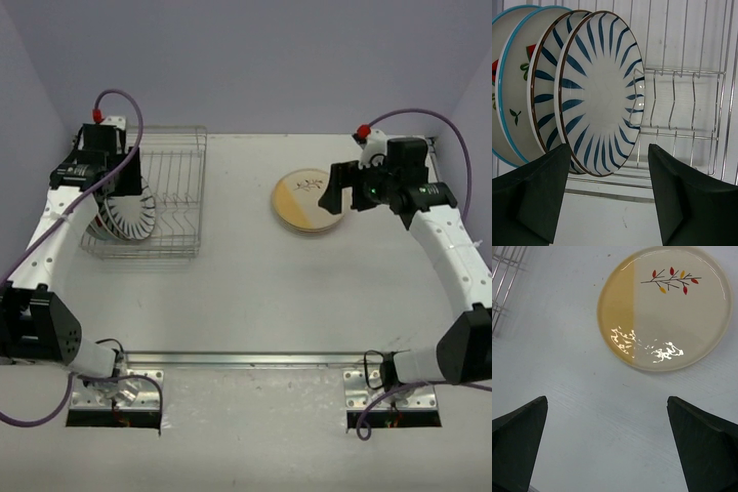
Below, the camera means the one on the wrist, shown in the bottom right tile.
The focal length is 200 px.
Question: What direction, left or right, puts the gripper in line with the sprig at (671, 280)?
Answer: right

Question: how far in front of the tool tip is the sprig at (671, 280), along the approach
(in cm)
Answer: 23.8

